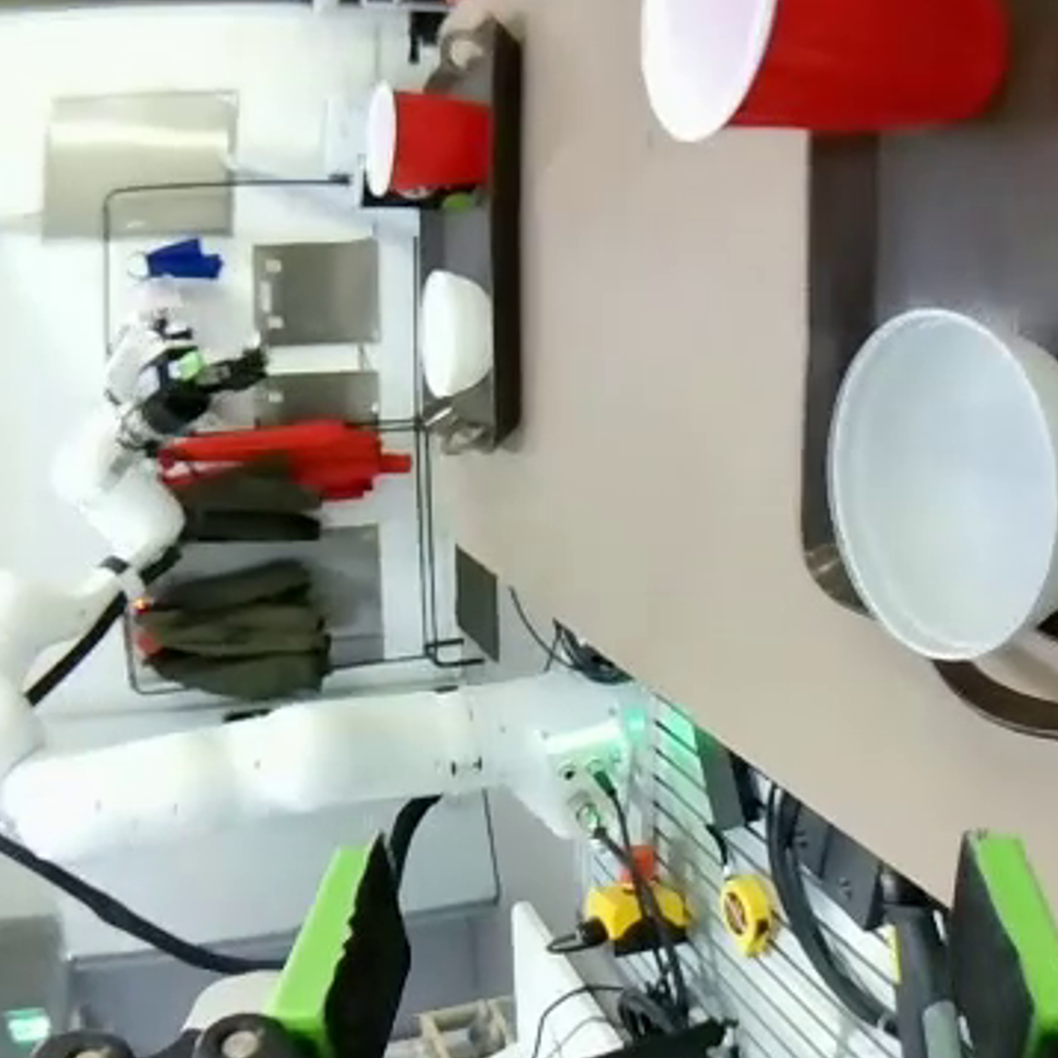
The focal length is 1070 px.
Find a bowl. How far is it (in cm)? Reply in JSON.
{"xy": [973, 483], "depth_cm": 37.4}
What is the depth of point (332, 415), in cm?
388.5
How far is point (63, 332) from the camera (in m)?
3.470
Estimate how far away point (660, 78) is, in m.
0.365
